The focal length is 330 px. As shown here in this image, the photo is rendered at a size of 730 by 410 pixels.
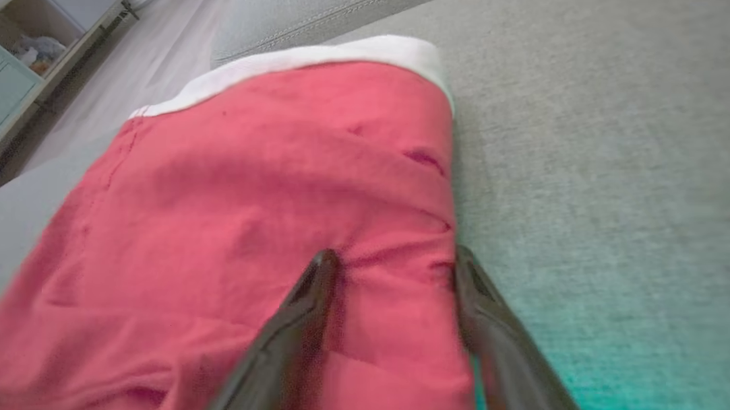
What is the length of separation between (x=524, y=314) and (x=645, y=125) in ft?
0.250

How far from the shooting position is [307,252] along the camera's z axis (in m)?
0.103

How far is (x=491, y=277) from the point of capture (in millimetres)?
94

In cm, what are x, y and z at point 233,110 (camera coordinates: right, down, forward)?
(-4.6, -3.3, 12.3)

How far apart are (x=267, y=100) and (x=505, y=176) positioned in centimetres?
8.8

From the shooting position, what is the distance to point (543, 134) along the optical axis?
0.383ft

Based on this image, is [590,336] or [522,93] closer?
[590,336]

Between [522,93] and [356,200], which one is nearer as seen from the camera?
[356,200]

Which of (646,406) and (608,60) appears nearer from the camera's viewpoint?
(646,406)

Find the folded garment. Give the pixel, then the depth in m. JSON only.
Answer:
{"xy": [259, 185], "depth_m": 0.109}

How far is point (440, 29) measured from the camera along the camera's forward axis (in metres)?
0.191

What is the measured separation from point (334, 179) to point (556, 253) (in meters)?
0.068

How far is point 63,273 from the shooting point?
5.10 inches

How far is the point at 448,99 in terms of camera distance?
11.9 centimetres

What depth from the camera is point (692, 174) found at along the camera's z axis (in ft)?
0.291

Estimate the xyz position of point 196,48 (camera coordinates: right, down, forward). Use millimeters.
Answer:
(-770, -714, 1623)

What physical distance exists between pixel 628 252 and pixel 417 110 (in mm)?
73

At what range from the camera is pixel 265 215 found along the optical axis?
0.355 ft
